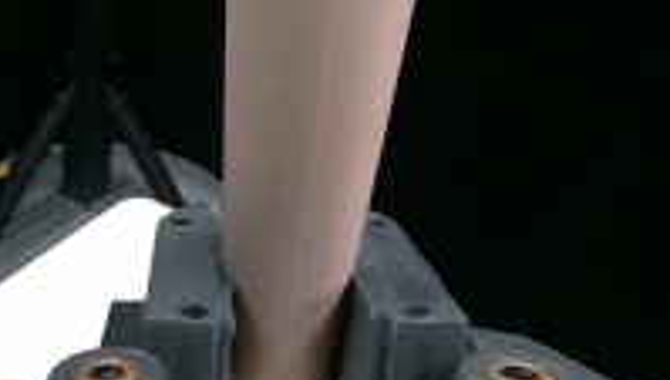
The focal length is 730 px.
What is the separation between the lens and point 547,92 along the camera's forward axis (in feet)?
4.11

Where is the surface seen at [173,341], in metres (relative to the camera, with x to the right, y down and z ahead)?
(-0.018, 0.017, 0.078)

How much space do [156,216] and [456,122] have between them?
811 mm

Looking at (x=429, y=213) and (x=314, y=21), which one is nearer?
(x=314, y=21)

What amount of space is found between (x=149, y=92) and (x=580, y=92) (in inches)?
35.01

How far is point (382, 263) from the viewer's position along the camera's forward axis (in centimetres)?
9.6

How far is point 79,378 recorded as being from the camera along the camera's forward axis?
0.07m

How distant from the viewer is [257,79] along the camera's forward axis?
7.4cm

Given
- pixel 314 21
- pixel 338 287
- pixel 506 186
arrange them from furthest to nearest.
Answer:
pixel 506 186 → pixel 338 287 → pixel 314 21

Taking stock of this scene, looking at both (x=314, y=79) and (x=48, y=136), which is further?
(x=48, y=136)

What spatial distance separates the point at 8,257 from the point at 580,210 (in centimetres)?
110.9

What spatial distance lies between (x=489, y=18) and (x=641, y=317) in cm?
59.6

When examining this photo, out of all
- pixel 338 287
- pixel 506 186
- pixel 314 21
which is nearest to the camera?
pixel 314 21

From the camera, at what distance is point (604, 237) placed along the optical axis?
1.33 meters

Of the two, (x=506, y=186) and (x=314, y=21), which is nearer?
(x=314, y=21)

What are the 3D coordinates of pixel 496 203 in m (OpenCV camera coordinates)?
(0.284, 0.028, 1.382)

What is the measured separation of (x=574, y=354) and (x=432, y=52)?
645 mm

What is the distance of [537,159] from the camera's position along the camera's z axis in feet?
4.30

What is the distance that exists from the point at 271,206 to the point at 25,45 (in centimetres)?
162.9

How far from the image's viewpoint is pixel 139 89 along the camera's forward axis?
1636 millimetres

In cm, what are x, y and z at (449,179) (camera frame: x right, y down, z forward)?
(20.3, -1.5, 139.8)

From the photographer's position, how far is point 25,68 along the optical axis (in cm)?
156.4

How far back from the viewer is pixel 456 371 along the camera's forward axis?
8.4cm
